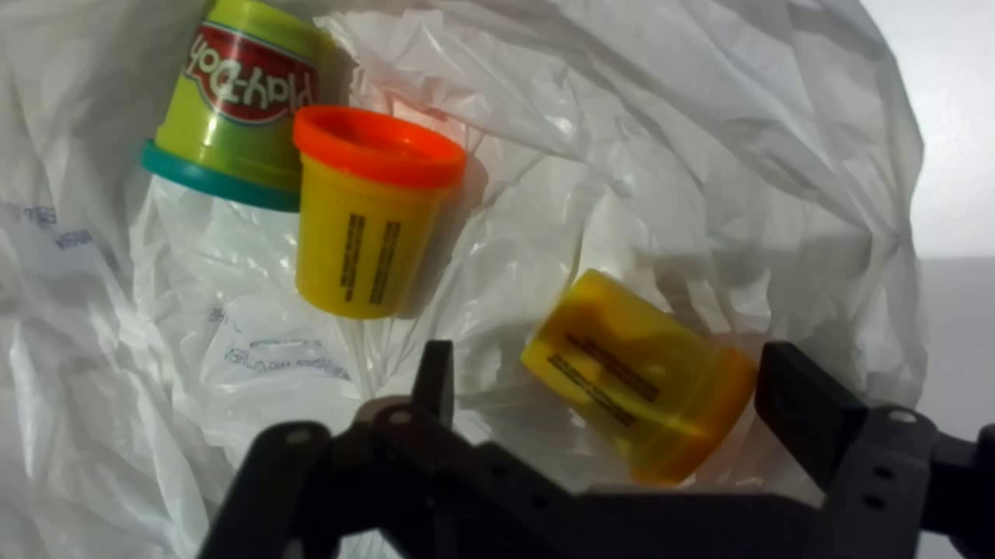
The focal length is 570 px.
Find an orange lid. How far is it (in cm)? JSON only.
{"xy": [371, 134], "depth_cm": 17.7}
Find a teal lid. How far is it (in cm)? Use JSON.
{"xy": [202, 179], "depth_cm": 16.3}
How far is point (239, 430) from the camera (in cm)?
23.4
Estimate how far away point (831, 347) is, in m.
0.175
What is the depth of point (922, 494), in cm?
8.8
